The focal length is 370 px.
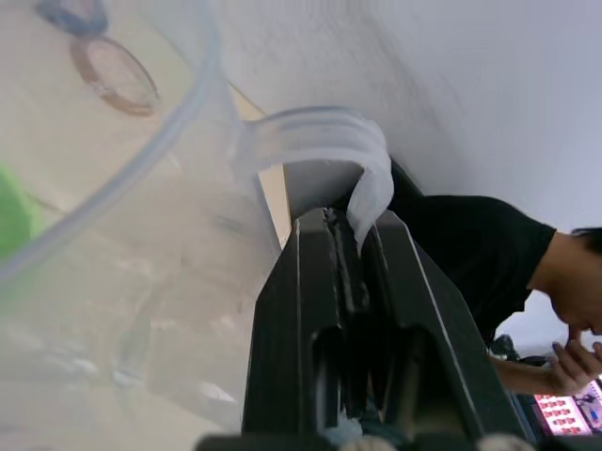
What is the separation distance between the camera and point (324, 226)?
0.233 feet

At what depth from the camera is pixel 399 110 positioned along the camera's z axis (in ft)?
2.720

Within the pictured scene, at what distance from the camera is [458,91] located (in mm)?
795

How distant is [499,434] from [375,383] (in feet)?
0.066

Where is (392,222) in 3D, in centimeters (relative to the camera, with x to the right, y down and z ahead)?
(1.8, 0.0, 7.2)

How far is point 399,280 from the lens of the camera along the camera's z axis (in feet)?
0.205

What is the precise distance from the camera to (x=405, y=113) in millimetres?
834

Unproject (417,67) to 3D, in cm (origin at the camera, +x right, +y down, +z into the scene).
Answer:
(24.0, -32.3, 75.7)

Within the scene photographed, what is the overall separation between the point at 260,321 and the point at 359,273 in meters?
0.020

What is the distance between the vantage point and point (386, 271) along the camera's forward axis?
6.4cm

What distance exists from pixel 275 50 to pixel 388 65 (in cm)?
23.7

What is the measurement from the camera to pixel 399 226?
7.2 cm

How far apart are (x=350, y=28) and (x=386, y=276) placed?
72.3 centimetres

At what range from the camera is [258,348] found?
6.1 centimetres

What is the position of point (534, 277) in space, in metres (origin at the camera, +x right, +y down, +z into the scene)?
(0.526, 0.123, 0.821)

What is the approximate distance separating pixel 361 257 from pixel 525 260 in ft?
2.930

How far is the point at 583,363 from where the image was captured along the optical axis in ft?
2.380

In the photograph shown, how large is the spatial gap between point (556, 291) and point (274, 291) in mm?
953
